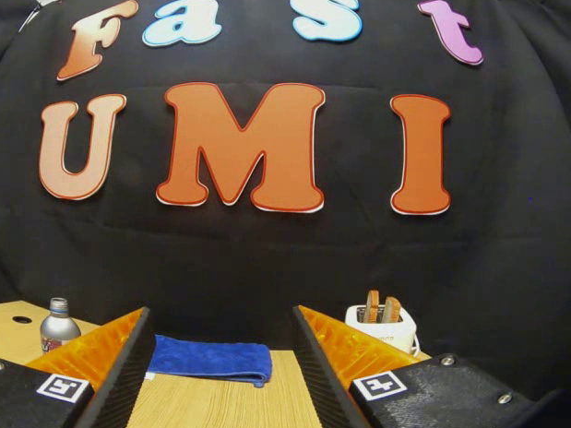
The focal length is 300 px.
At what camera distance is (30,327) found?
461 mm

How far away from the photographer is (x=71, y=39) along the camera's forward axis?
58.4cm

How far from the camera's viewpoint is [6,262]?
560 mm

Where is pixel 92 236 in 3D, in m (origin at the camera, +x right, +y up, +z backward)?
(-0.439, -0.071, -0.574)

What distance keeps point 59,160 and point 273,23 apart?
0.697m

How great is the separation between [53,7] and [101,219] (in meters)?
1.033

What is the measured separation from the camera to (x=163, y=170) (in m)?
0.575

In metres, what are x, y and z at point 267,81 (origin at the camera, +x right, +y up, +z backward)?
(-0.029, 0.328, -0.588)

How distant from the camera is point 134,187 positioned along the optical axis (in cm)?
57.4

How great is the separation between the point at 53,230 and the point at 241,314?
522 mm

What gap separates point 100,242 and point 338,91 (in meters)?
0.664

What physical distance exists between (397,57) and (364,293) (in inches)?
24.72

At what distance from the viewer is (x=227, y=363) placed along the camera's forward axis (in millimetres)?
518

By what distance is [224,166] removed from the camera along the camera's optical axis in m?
0.571

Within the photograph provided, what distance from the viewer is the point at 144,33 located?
0.603 metres

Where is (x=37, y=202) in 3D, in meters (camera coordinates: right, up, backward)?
(-0.637, 0.016, -0.564)

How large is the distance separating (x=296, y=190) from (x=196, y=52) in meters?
0.462

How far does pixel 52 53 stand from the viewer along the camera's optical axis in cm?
57.8
